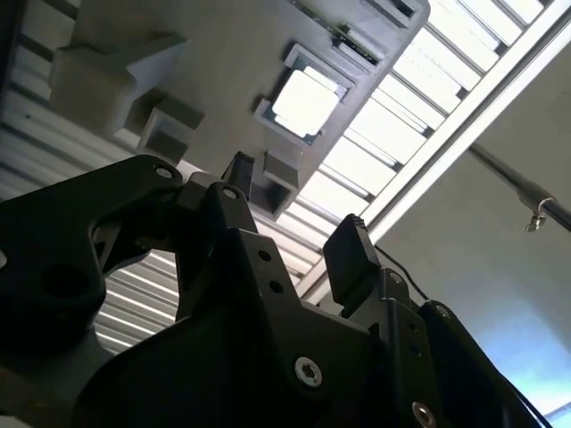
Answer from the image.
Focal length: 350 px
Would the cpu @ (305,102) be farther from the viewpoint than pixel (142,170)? Yes.
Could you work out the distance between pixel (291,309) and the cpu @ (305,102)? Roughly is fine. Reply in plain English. About 23 cm, straight-line.
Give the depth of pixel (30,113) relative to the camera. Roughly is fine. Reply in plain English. Looks like 30 cm.
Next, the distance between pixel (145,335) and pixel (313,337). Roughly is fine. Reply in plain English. Somewhere around 44 cm.
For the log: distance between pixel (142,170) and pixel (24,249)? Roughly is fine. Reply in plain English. I get 4 cm.
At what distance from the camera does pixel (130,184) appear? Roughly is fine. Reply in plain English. Looks like 9 cm.
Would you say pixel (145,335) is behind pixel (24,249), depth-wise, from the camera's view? Yes.
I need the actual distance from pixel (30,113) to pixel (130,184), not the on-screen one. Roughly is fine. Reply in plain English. That's roughly 28 cm.
